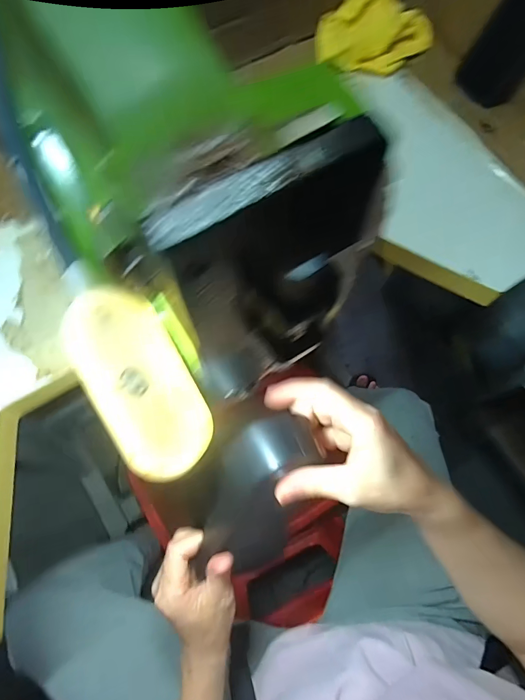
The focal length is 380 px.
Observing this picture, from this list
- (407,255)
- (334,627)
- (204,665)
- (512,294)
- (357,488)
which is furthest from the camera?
(512,294)

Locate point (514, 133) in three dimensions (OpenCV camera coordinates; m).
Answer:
(0.396, -0.337, 0.610)

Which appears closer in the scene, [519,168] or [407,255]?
[407,255]

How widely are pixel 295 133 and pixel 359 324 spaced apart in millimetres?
1283

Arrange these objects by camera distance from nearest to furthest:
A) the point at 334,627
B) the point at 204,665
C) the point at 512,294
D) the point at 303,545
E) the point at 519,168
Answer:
1. the point at 204,665
2. the point at 334,627
3. the point at 519,168
4. the point at 303,545
5. the point at 512,294

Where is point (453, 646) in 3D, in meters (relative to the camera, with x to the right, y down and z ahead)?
(0.198, 0.309, 0.376)

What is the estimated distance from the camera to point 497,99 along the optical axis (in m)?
0.609

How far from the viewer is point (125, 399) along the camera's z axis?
15.1 centimetres

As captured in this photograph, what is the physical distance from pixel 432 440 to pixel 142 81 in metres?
0.629

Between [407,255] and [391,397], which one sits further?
[391,397]

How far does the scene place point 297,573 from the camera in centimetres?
94.4

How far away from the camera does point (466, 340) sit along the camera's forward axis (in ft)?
3.910

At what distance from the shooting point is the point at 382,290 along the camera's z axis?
1322 millimetres

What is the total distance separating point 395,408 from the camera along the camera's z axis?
0.668 m

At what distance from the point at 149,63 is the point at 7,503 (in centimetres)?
44.2

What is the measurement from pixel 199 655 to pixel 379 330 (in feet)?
3.759

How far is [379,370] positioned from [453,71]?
0.872 metres

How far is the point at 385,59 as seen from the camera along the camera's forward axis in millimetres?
645

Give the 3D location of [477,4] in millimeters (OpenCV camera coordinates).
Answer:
(329, -524, 605)

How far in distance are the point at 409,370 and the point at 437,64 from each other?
84.8cm

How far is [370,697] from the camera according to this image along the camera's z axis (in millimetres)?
321

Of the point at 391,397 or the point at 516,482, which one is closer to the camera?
the point at 391,397

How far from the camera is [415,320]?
4.100 ft
